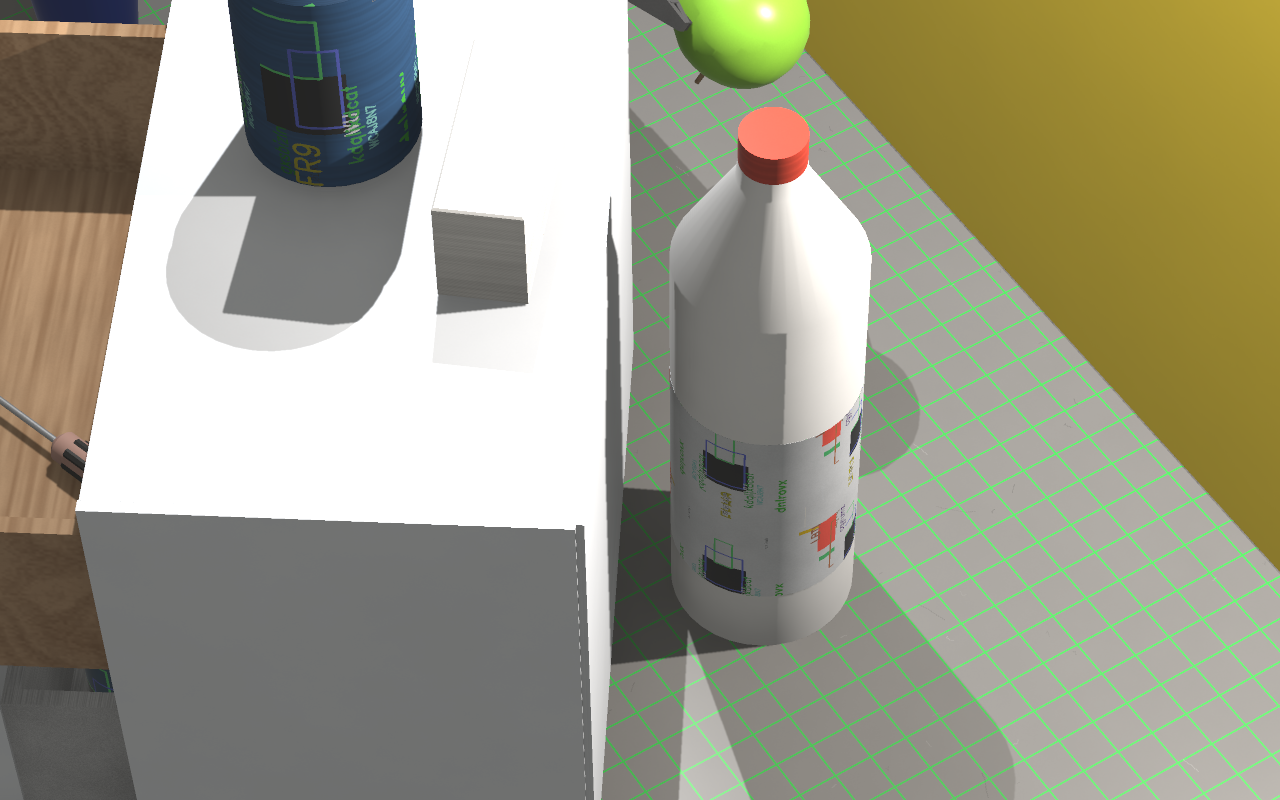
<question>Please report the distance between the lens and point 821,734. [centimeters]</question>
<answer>The depth is 173 cm.</answer>
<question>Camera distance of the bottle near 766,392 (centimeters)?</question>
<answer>Roughly 161 cm from the viewpoint.</answer>
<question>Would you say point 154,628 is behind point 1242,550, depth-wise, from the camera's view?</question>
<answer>No.</answer>
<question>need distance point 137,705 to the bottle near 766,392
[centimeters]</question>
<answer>Just about 30 cm.</answer>
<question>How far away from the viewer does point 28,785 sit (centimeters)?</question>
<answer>167 cm.</answer>
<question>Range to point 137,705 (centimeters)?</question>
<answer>Roughly 160 cm from the viewpoint.</answer>
